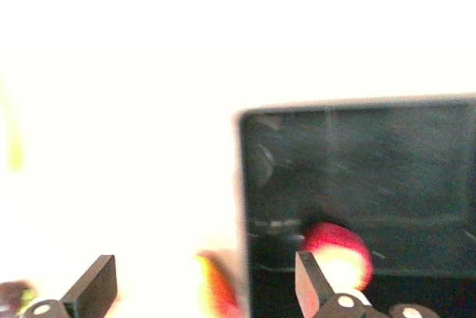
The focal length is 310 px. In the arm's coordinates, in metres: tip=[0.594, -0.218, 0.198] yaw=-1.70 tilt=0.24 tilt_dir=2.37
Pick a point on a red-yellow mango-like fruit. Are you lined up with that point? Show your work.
Red-yellow mango-like fruit: at (217, 298)
Where the gripper would land: (243, 148)
Error right in the picture: about -0.031 m
Error up in the picture: about -0.196 m
Picture right, in the arm's axes = (cos(yaw), sin(yaw)) = (cos(-1.70), sin(-1.70)) = (-0.129, -0.992)
Picture up, in the arm's axes = (-sin(yaw), cos(yaw)) = (0.992, -0.129)
Move = error right * picture right + error up * picture up = -0.031 * (-0.129, -0.992) + (-0.196) * (0.992, -0.129) = (-0.190, 0.056) m
New position = tip + move = (0.594, -0.218) + (-0.190, 0.056) = (0.404, -0.162) m
Length of the move = sqrt((-0.190)^2 + 0.056^2) = 0.198 m
Lined up (within 0.02 m)? 0.198 >= 0.02, so no
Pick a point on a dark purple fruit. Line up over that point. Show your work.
Dark purple fruit: at (9, 295)
Where the gripper would land: (243, 148)
Error right in the picture: about -0.343 m
Error up in the picture: about -0.226 m
Picture right, in the arm's axes = (cos(yaw), sin(yaw)) = (cos(-1.70), sin(-1.70)) = (-0.129, -0.992)
Picture up, in the arm's axes = (-sin(yaw), cos(yaw)) = (0.992, -0.129)
Move = error right * picture right + error up * picture up = -0.343 * (-0.129, -0.992) + (-0.226) * (0.992, -0.129) = (-0.180, 0.369) m
New position = tip + move = (0.594, -0.218) + (-0.180, 0.369) = (0.414, 0.151) m
Length of the move = sqrt((-0.180)^2 + 0.369^2) = 0.411 m
Lined up before the move (within 0.02 m)? 0.411 >= 0.02, so no
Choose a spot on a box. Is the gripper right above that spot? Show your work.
Box: at (382, 164)
Where the gripper would land: (243, 148)
Error right in the picture: about 0.157 m
Error up in the picture: about -0.015 m
Picture right, in the arm's axes = (cos(yaw), sin(yaw)) = (cos(-1.70), sin(-1.70)) = (-0.129, -0.992)
Picture up, in the arm's axes = (-sin(yaw), cos(yaw)) = (0.992, -0.129)
Move = error right * picture right + error up * picture up = 0.157 * (-0.129, -0.992) + (-0.015) * (0.992, -0.129) = (-0.035, -0.154) m
New position = tip + move = (0.594, -0.218) + (-0.035, -0.154) = (0.559, -0.372) m
Length of the move = sqrt((-0.035)^2 + (-0.154)^2) = 0.158 m
Lined up (within 0.02 m)? 0.158 >= 0.02, so no
